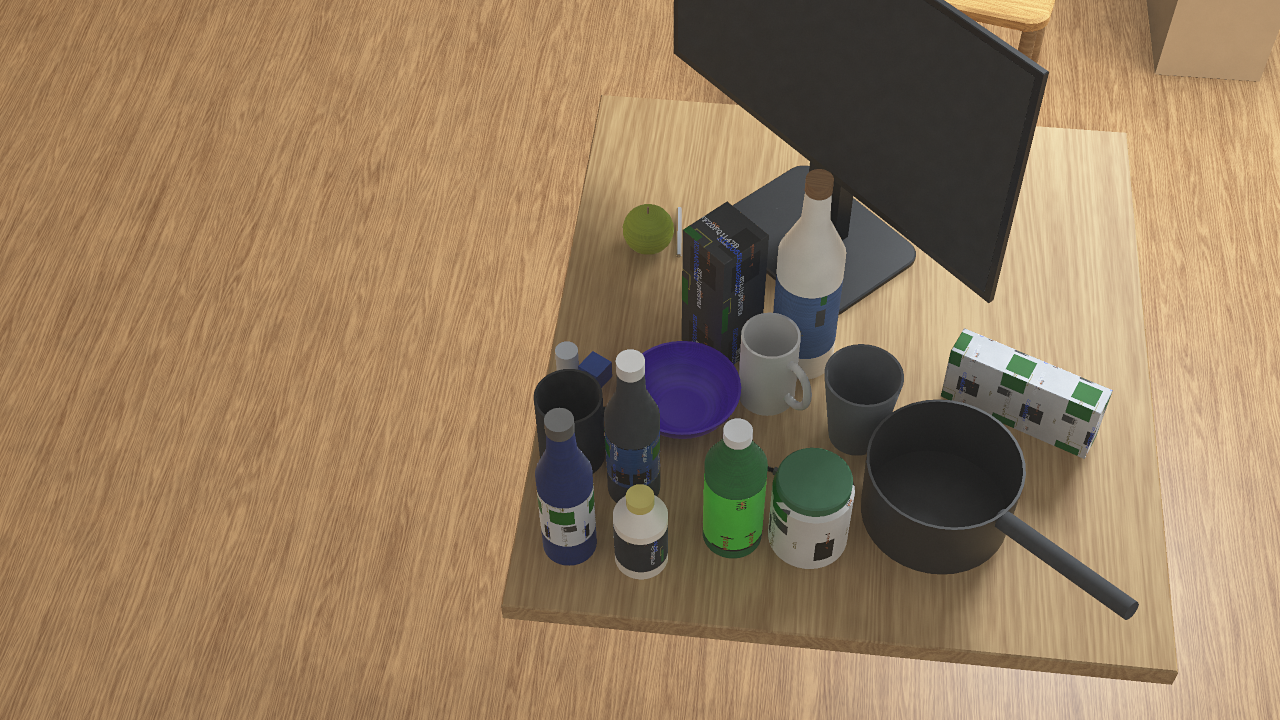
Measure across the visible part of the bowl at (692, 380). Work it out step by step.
True span ≈ 11.5 cm
Edge pixels: (680, 341), (708, 432)
Span in pixels = √((708 − 680)² + (432 − 341)²) = 95 px
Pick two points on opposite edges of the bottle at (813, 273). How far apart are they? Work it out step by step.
True span ≈ 7.3 cm
Edge pixels: (777, 270), (843, 276)
Span in pixels = √((843 − 777)² + (276 − 270)²) = 66 px
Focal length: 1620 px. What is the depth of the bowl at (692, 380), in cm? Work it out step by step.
Distance from the camera = focal length × true span ÷ span in pixels = 1620 × 11.5 ÷ 95 = 196.1 cm
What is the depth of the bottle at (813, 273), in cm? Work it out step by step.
Distance from the camera = focal length × true span ÷ span in pixels = 1620 × 7.3 ÷ 66 = 179.2 cm
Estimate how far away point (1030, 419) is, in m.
1.858
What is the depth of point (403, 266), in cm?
324.1
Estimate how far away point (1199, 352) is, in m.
3.079
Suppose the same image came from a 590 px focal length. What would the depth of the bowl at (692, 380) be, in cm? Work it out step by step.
Distance from the camera = focal length × true span ÷ span in pixels = 590 × 11.5 ÷ 95 = 71.4 cm
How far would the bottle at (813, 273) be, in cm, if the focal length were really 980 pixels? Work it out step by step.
Distance from the camera = focal length × true span ÷ span in pixels = 980 × 7.3 ÷ 66 = 108.4 cm
